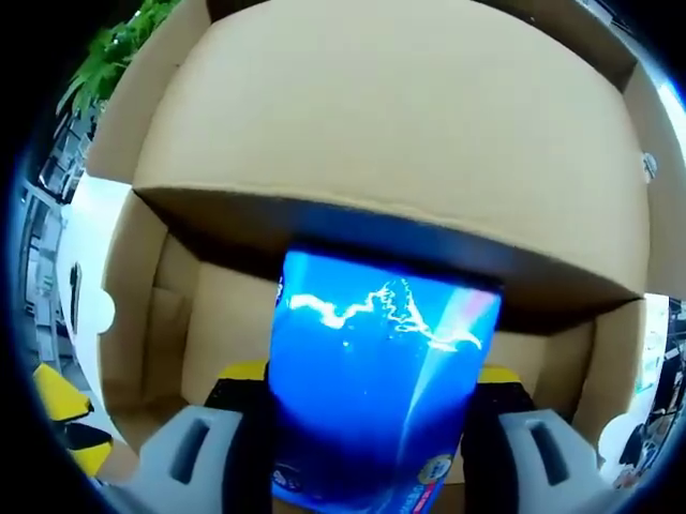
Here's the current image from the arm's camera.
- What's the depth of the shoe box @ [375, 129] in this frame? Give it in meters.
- About 0.055 m
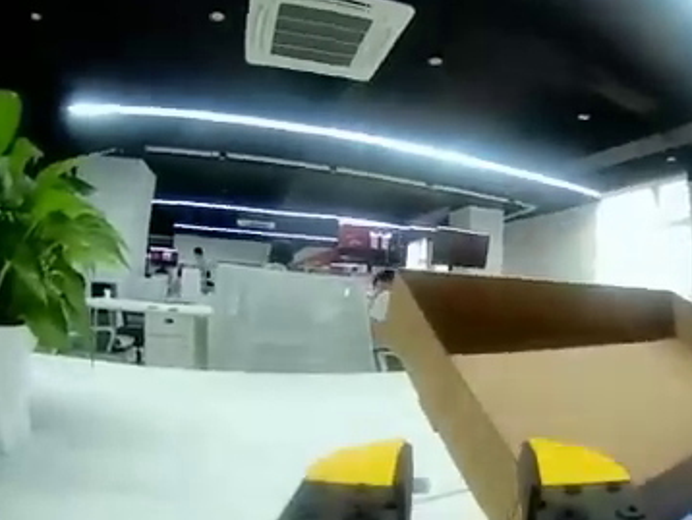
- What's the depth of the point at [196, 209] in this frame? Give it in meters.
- About 5.691 m
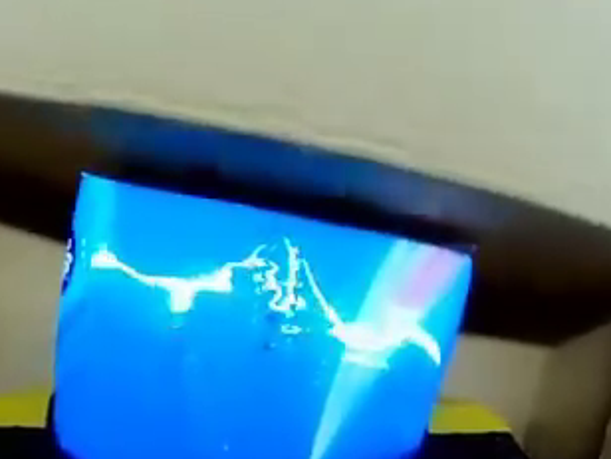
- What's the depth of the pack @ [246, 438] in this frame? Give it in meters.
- About 0.077 m
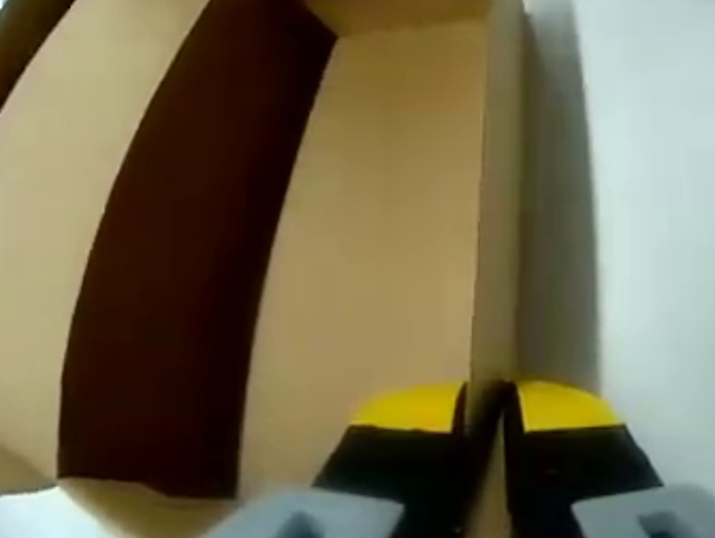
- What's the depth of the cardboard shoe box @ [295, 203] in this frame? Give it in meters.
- About 0.226 m
